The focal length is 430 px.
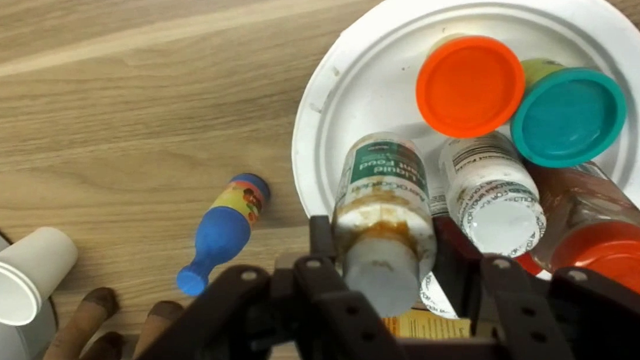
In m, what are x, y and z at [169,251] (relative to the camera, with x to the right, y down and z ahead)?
(-0.130, 0.062, 0.365)

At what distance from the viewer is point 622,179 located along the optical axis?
0.261 metres

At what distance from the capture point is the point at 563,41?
24.0 cm

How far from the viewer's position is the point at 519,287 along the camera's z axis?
115 millimetres

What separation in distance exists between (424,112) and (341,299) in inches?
5.73

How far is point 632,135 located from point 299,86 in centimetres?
19.6

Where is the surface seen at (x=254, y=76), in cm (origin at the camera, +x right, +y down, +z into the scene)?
(-4.4, -6.9, 28.5)

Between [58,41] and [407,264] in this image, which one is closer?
[407,264]

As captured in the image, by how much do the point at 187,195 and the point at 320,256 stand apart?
0.233 meters

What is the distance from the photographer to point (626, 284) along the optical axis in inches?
7.50

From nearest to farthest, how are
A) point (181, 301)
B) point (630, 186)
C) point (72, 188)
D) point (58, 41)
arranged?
1. point (630, 186)
2. point (58, 41)
3. point (72, 188)
4. point (181, 301)

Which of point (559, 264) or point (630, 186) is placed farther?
point (630, 186)

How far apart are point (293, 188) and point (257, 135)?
0.047 meters

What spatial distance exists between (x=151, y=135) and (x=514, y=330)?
0.945 feet

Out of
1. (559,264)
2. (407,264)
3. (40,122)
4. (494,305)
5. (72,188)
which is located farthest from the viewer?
(72,188)

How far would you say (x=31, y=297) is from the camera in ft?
1.058

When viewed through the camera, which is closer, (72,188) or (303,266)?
(303,266)

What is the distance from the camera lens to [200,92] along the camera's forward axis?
29.6cm

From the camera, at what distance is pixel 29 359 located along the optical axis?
39.2 cm

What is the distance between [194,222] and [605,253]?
0.903ft

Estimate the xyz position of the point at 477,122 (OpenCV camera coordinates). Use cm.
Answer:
(8.1, -3.0, 22.4)

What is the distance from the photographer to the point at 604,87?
0.206 m

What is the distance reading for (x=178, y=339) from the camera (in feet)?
0.303
